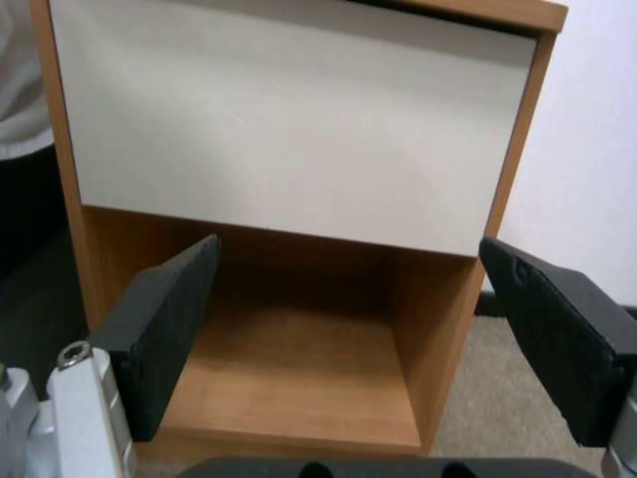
Prompt: Range to the surface at 350,343, in cm?
Response: Around 51.7 centimetres.

Prompt: Range to the surface at 371,368, in cm?
Response: Around 48.6 centimetres.

Prompt: Range to the surface at 323,418, in cm?
Response: Around 41.8 centimetres.

Prompt: Range to the surface at 364,283, in cm?
Response: Around 63.4 centimetres.

Prompt: Range to the surface at 132,212, in cm?
Response: Around 28.6 centimetres.

Prompt: Range to the surface at 451,90, in cm?
Response: Around 25.3 centimetres.

Prompt: The surface at 17,261: more than 84 centimetres from the lens or not?
Response: No.

